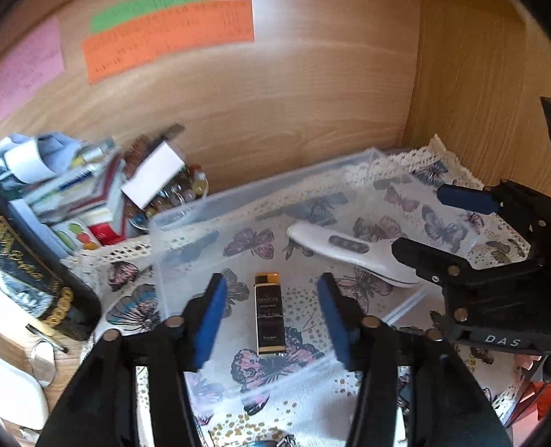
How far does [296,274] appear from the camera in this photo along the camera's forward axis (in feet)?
0.705

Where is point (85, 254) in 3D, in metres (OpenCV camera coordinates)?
(-0.198, 0.033, 0.170)

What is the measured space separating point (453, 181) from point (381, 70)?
233 mm

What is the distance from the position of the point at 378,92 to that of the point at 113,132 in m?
0.415

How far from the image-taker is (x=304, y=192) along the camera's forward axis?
290mm

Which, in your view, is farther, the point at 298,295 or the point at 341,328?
the point at 298,295

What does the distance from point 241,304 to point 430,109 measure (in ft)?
1.469

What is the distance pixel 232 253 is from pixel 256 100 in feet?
0.653

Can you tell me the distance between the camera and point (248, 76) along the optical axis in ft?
0.781

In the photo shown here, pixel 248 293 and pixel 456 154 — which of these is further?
pixel 456 154

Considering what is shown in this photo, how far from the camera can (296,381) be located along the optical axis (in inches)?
5.69

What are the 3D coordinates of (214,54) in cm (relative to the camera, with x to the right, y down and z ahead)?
(-7.1, -19.9, 20.2)

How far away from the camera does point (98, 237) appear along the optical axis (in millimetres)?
181

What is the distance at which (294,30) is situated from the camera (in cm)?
20.7

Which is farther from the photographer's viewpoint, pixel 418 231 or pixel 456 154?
pixel 456 154

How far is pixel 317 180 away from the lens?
0.290 metres

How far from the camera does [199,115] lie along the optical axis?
0.821 feet
